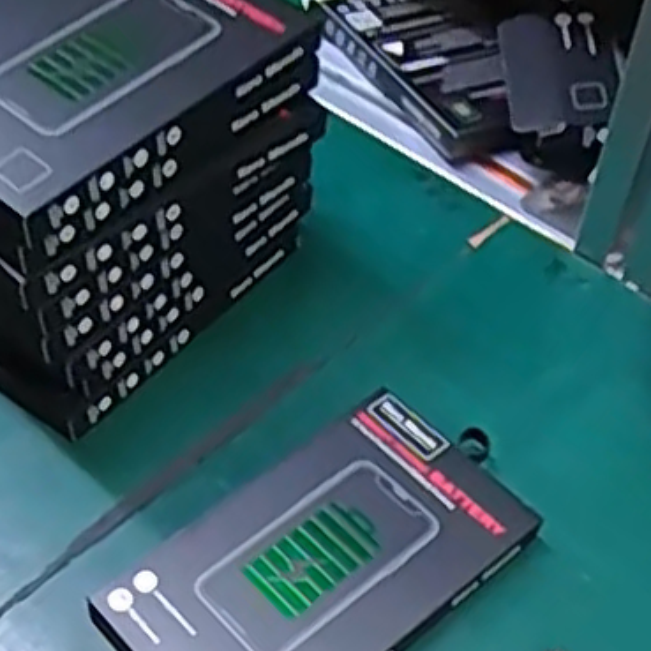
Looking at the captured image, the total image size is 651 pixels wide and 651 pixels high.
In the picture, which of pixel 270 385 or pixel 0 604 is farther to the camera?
pixel 270 385

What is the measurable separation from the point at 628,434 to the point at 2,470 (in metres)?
0.231

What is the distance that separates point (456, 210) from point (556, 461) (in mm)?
135

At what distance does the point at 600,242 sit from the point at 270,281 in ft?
0.451

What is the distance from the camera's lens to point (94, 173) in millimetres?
329

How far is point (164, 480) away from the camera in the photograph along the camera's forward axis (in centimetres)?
37.7

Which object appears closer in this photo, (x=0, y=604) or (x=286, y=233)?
(x=0, y=604)

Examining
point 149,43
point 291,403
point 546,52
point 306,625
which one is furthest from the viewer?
point 546,52

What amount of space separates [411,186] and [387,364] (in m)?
0.104

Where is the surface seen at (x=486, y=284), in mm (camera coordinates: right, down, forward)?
(67, -16, 453)

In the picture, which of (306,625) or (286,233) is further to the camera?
(286,233)

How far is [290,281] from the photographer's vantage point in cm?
44.5

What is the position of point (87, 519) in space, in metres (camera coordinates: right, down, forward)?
(-0.084, 0.068, 0.365)

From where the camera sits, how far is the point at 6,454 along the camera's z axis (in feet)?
1.249

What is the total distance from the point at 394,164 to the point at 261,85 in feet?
0.429

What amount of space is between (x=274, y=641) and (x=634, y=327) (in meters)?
0.207

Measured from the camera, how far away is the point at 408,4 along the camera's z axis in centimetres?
56.6

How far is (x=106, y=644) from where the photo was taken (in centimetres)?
33.1

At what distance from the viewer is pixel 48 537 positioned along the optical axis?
0.358 metres

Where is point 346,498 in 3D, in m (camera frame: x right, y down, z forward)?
(0.007, 0.059, 0.355)

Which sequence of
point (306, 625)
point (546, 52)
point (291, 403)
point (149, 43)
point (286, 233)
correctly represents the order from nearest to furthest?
point (306, 625)
point (149, 43)
point (291, 403)
point (286, 233)
point (546, 52)

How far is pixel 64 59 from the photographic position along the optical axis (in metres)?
0.359

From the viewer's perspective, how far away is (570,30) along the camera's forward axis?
0.500 m
